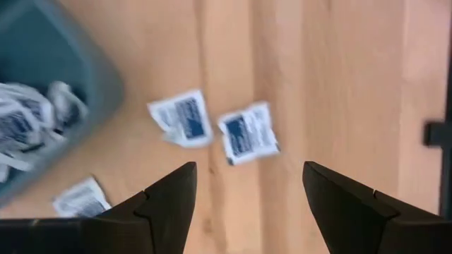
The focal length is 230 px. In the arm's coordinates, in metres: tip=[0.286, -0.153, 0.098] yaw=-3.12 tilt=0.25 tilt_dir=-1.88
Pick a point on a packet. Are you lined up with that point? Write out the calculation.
Packet: pixel (250, 143)
Spot straight below the gripper: (231, 138)
Gap right in the picture ≈ 0.018 m
Gap up in the picture ≈ -0.004 m
Picture right, in the arm's axes = (cos(yaw), sin(yaw)) = (cos(-3.12), sin(-3.12)) = (-1.000, -0.022)
Picture up, in the arm's axes = (-sin(yaw), cos(yaw)) = (0.022, -1.000)
Move = gap right × picture right + gap up × picture up = 0.018 × (-1.000, -0.022) + (-0.004) × (0.022, -1.000) = (-0.018, 0.004) m
Goal = tip + move = (0.286, -0.153) + (-0.018, 0.004) = (0.268, -0.149) m
Length of the move = √((-0.018)² + 0.004²) = 0.018 m
Lined up (within 0.02 m)? 0.018 < 0.02, so yes
